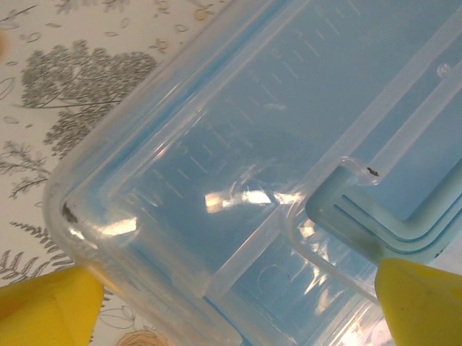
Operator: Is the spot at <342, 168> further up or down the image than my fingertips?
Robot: up
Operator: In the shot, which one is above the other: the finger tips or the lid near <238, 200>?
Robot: the lid near <238, 200>
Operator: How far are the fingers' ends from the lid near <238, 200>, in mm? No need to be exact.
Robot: 114 mm
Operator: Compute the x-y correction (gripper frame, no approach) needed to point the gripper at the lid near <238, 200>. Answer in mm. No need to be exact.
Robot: right by 2 mm, down by 36 mm
